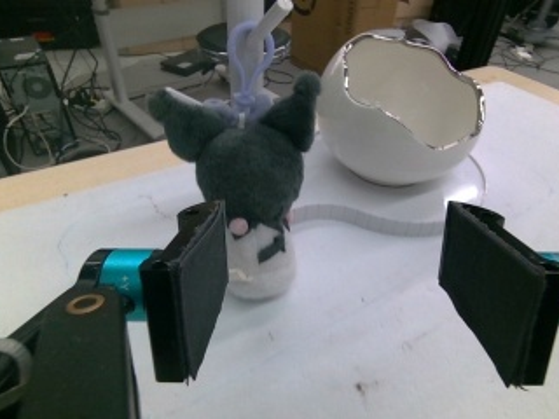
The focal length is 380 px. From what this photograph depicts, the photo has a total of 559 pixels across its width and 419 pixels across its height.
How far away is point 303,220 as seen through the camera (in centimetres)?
29.7

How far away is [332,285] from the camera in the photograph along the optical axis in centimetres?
25.2

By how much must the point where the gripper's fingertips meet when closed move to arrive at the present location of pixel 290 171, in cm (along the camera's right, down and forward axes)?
(-1.0, -2.7, 9.8)

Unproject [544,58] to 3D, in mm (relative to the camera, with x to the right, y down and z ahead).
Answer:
(1991, -1137, 2725)

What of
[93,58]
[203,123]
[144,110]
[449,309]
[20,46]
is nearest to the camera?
[203,123]

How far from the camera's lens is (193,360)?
7.6cm

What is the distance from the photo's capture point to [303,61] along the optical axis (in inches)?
88.49

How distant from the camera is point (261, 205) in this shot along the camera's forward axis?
20.6 centimetres

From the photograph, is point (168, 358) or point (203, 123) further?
point (203, 123)

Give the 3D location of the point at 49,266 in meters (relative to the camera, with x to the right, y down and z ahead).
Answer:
(-0.151, 0.037, 0.255)

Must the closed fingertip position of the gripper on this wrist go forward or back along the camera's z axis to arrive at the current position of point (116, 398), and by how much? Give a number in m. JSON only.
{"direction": "back", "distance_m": 0.064}

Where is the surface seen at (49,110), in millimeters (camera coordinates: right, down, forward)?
(-812, -350, 1369)

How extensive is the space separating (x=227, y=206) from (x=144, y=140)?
1.468 m

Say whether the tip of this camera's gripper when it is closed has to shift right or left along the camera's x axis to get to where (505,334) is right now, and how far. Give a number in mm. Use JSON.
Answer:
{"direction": "right", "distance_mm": 29}

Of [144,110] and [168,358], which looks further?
[144,110]

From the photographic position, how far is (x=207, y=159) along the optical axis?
0.675ft

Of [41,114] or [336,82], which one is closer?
[336,82]

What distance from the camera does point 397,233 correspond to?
28.8 cm

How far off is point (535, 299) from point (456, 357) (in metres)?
0.175

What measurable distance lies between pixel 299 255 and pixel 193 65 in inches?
80.09

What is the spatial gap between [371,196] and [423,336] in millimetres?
119

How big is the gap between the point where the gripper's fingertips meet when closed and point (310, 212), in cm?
18.4

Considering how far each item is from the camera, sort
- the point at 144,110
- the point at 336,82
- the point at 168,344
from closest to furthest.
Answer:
the point at 168,344, the point at 336,82, the point at 144,110

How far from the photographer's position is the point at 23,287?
0.241m

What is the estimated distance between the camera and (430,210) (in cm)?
29.5

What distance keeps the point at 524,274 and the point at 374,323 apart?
6.81 inches

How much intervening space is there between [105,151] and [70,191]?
124.4cm
